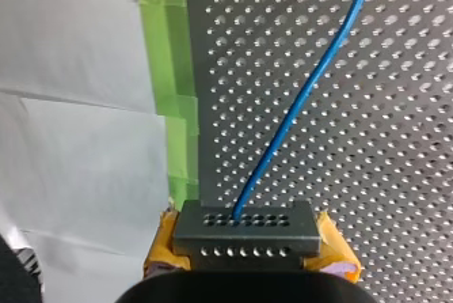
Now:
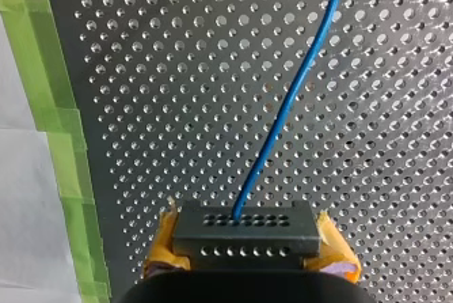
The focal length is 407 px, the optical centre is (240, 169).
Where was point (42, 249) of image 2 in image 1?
[144, 222]
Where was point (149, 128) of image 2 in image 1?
[258, 118]
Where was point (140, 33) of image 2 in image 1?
[264, 29]
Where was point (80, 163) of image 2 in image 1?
[190, 147]
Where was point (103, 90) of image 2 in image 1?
[221, 81]
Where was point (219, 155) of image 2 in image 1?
[322, 149]
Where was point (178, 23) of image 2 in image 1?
[303, 21]
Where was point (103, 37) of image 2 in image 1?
[230, 32]
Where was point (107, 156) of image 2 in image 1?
[215, 142]
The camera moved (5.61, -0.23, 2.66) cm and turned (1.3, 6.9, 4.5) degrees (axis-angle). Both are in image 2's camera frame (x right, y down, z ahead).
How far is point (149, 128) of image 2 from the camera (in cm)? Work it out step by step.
Same point in image 1: (258, 118)
Lens distortion: small
With the camera's turn undone = (258, 118) rotated by (-1.3, -6.9, -4.5) degrees = (205, 128)
Parallax in x = 205 - 149 = 56 px
Pixels from centre = 205 - 240 = -35 px
Depth = (focal length × move right - pixels from centre × move ahead) / parallax = (407 × 5.61 - (-35) × 2.66) / 56 = (2283.27 - (-93.1)) / 56 = 2376.37 / 56 = 42.4 cm
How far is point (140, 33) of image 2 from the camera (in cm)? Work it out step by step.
Same point in image 1: (264, 29)
Lens distortion: small
With the camera's turn undone = (264, 29) rotated by (-1.3, -6.9, -4.5) degrees = (204, 39)
Parallax in x = 204 - 140 = 64 px
Pixels from centre = 204 - 240 = -36 px
Depth = (focal length × move right - pixels from centre × move ahead) / parallax = (407 × 5.61 - (-36) × 2.66) / 64 = (2283.27 - (-95.76)) / 64 = 2379.03 / 64 = 37.2 cm
